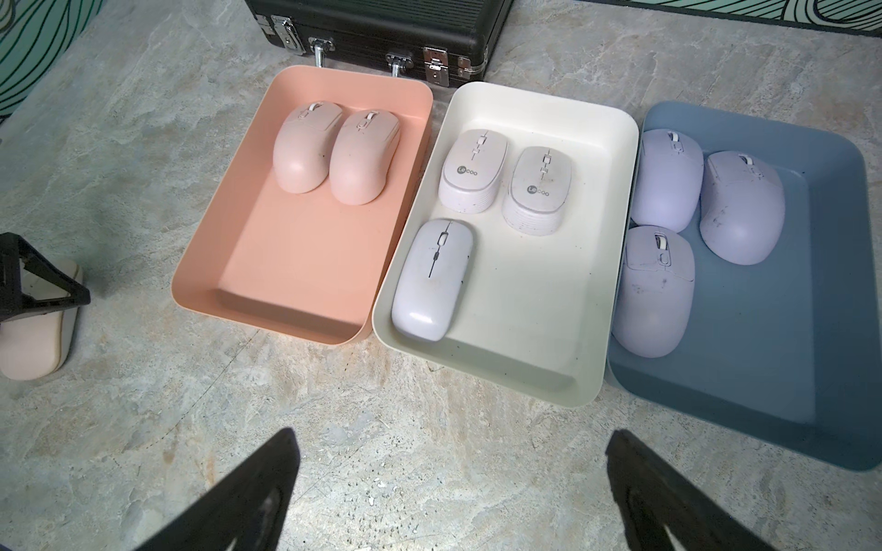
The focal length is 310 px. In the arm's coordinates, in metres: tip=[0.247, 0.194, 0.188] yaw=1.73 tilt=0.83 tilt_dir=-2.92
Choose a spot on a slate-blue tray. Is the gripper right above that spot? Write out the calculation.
Slate-blue tray: pixel (764, 343)
Spot straight below the gripper: (461, 419)
Error right in the picture ~ 0.266 m
Error up in the picture ~ 0.060 m
Picture right, in the arm's axes = (cos(yaw), sin(yaw)) = (cos(1.73), sin(1.73)) = (-0.159, 0.987)
Picture up, in the arm's axes = (-sin(yaw), cos(yaw)) = (-0.987, -0.159)
Move = error right * picture right + error up * picture up = 0.266 * (-0.159, 0.987) + 0.060 * (-0.987, -0.159) = (-0.102, 0.253) m
Target = tip + move = (0.247, 0.194) + (-0.102, 0.253) = (0.145, 0.447) m
Distance to move = sqrt((-0.102)**2 + 0.253**2) = 0.273 m
Lined up (within 0.02 m)? 0.273 >= 0.02, so no
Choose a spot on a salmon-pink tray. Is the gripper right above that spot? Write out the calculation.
Salmon-pink tray: pixel (296, 277)
Spot straight below the gripper: (461, 419)
Error right in the picture ~ -0.168 m
Error up in the picture ~ 0.122 m
Picture right, in the arm's axes = (cos(yaw), sin(yaw)) = (cos(1.73), sin(1.73)) = (-0.159, 0.987)
Picture up, in the arm's axes = (-sin(yaw), cos(yaw)) = (-0.987, -0.159)
Move = error right * picture right + error up * picture up = -0.168 * (-0.159, 0.987) + 0.122 * (-0.987, -0.159) = (-0.094, -0.185) m
Target = tip + move = (0.247, 0.194) + (-0.094, -0.185) = (0.153, 0.009) m
Distance to move = sqrt((-0.094)**2 + (-0.185)**2) = 0.208 m
Lined up (within 0.02 m)? 0.208 >= 0.02, so no
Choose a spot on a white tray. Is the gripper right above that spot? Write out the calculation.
White tray: pixel (524, 310)
Spot straight below the gripper: (461, 419)
Error right in the picture ~ 0.061 m
Error up in the picture ~ 0.088 m
Picture right, in the arm's axes = (cos(yaw), sin(yaw)) = (cos(1.73), sin(1.73)) = (-0.159, 0.987)
Picture up, in the arm's axes = (-sin(yaw), cos(yaw)) = (-0.987, -0.159)
Move = error right * picture right + error up * picture up = 0.061 * (-0.159, 0.987) + 0.088 * (-0.987, -0.159) = (-0.097, 0.046) m
Target = tip + move = (0.247, 0.194) + (-0.097, 0.046) = (0.150, 0.240) m
Distance to move = sqrt((-0.097)**2 + 0.046**2) = 0.107 m
Lined up (within 0.02 m)? 0.107 >= 0.02, so no
